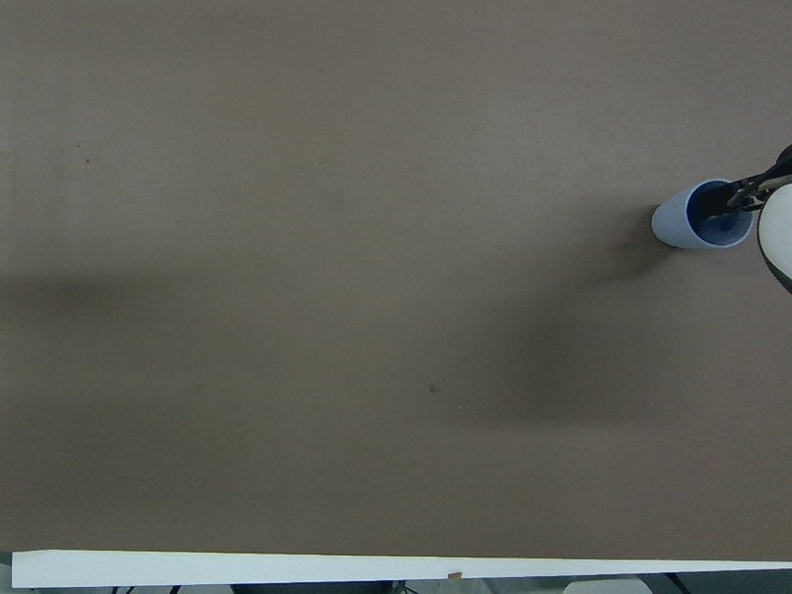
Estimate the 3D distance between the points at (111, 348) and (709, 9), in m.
0.889
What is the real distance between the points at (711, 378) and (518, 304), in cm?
25.8
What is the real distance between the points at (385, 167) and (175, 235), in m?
0.281
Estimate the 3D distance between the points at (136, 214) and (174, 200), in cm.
5.1
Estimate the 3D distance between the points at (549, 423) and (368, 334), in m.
0.252
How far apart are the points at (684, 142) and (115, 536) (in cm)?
86.8
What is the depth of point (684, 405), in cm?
84.0
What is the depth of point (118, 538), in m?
0.816
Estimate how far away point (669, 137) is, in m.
0.867
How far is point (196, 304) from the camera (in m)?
0.845
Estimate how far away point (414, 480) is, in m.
0.829
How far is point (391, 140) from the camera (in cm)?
86.8
